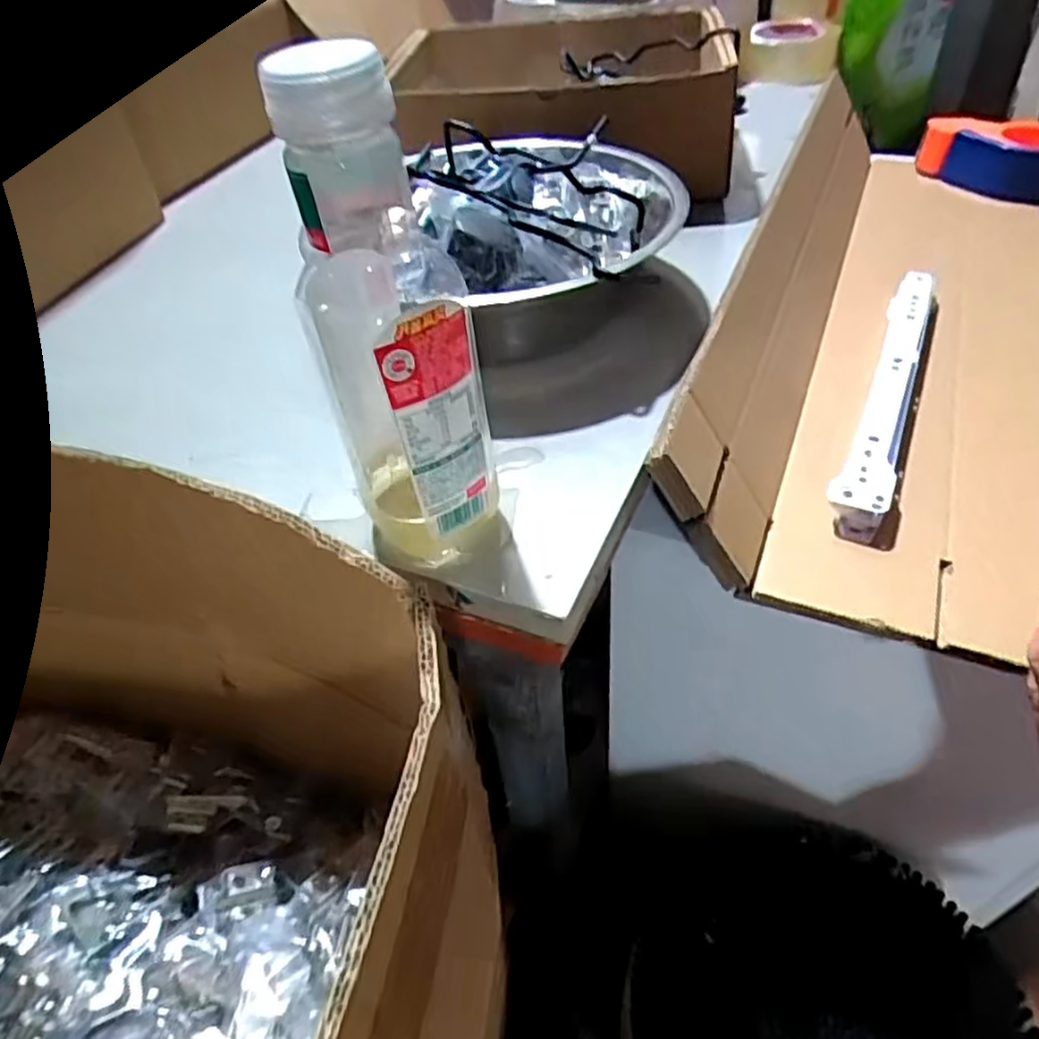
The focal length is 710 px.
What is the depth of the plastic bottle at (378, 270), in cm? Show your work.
Edge pixels: (297, 43), (465, 554)
True size ~ 22.5 cm
Size in pixels = sqrt((465 - 297)**2 + (554 - 43)**2) = 538 px
Depth = focal length * true size / size in pixels = 710 * 22.5 / 538 = 29.7 cm
